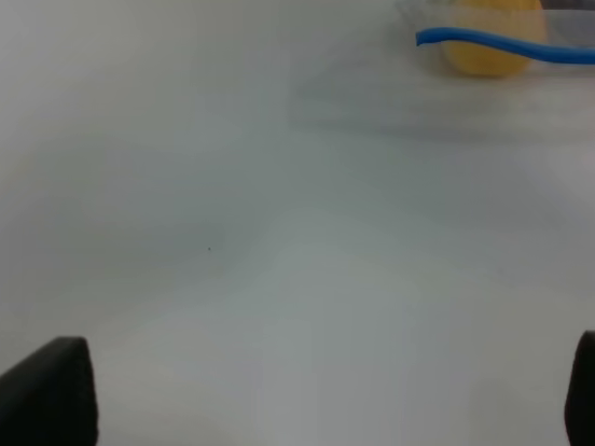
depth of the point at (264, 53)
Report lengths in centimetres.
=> Roughly 46.5 cm
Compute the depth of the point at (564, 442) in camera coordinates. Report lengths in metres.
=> Roughly 0.289 m
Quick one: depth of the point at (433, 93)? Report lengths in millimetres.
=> Roughly 435 mm
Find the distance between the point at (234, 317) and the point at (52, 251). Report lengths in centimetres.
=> Roughly 10.9 cm
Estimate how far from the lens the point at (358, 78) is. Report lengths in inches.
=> Roughly 17.6 in
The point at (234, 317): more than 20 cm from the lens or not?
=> Yes
